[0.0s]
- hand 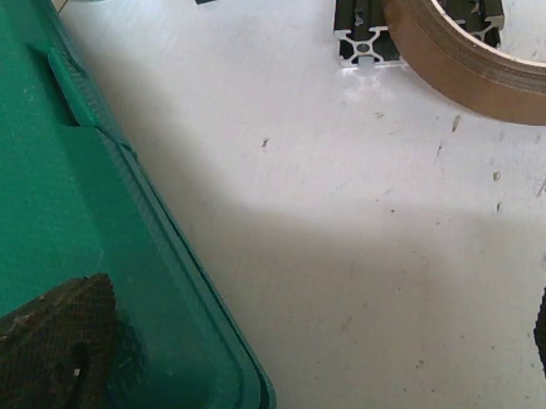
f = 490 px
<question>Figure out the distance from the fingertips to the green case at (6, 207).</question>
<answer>97 mm</answer>
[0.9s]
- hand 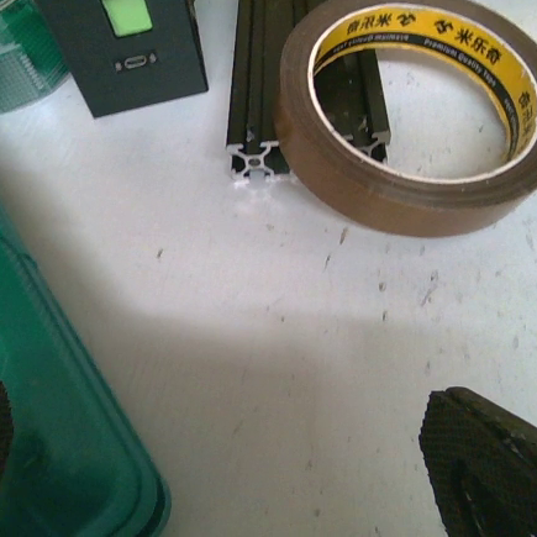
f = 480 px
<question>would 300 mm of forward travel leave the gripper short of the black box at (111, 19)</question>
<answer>No</answer>
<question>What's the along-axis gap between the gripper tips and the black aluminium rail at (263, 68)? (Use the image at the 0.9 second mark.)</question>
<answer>139 mm</answer>
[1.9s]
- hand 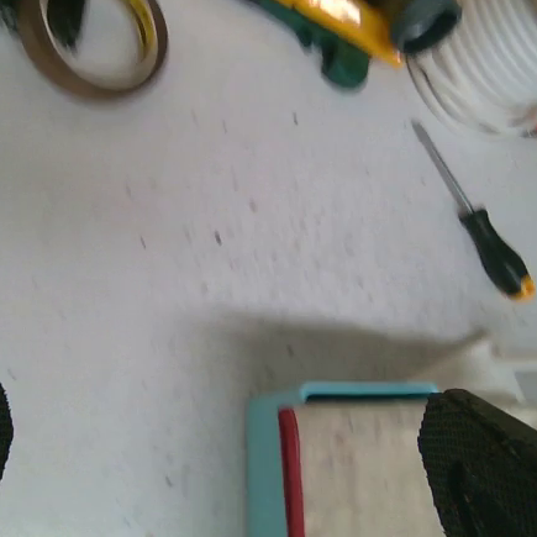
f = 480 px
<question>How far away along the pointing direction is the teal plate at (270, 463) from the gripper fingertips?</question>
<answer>132 mm</answer>
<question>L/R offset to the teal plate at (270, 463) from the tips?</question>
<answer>Right 30 mm</answer>
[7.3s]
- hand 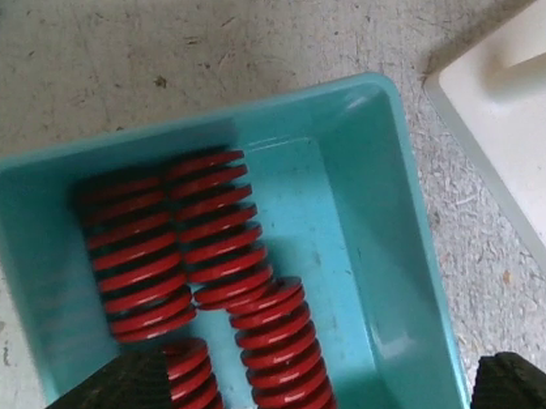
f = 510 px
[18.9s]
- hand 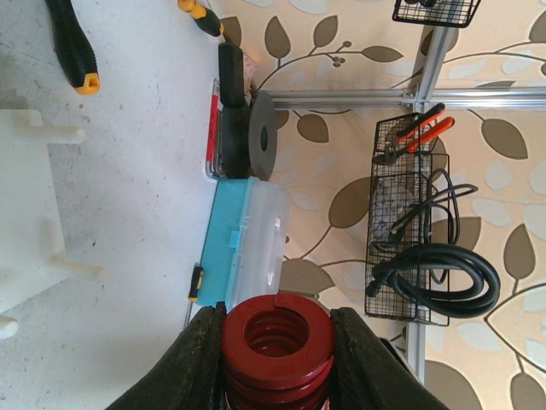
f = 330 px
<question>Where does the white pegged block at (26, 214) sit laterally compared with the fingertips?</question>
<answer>Left 222 mm</answer>
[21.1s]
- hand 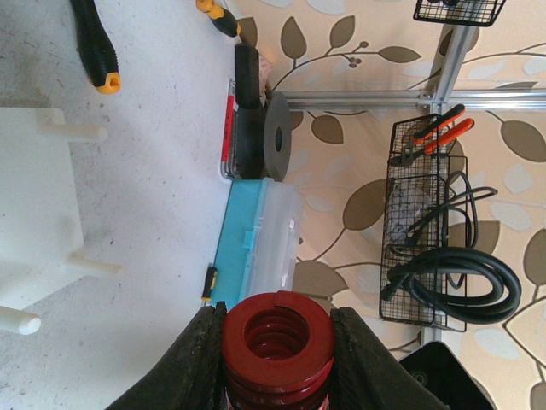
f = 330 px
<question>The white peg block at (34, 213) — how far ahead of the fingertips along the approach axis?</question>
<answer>175 mm</answer>
